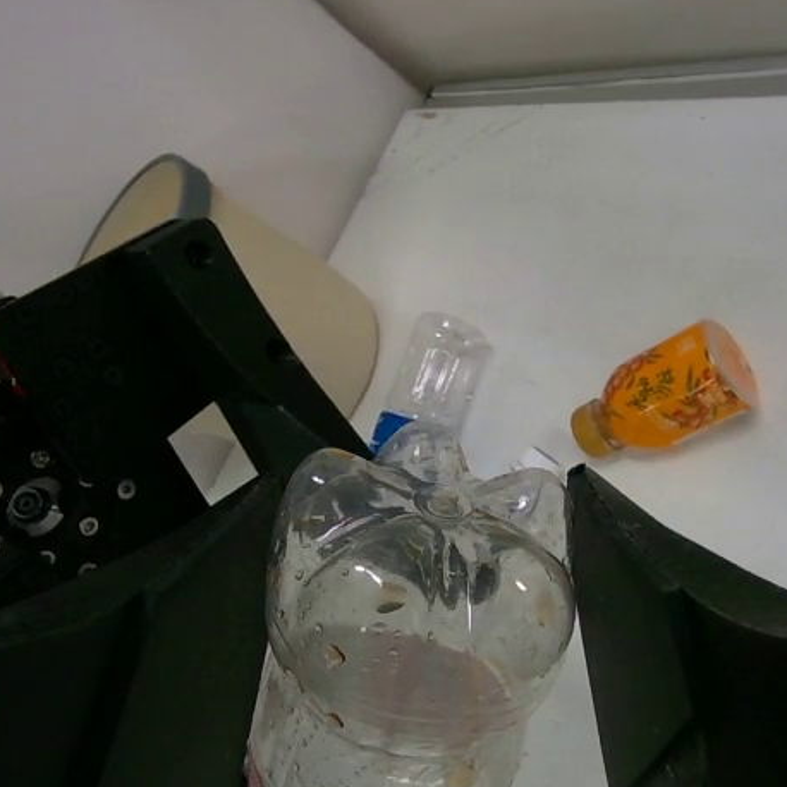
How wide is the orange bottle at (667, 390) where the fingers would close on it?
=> ~62mm.
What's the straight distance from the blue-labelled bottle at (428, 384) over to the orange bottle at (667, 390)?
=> ~235mm.
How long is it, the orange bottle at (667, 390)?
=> ~122mm.
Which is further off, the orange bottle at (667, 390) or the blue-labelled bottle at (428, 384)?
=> The blue-labelled bottle.
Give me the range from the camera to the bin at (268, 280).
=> ~607mm.
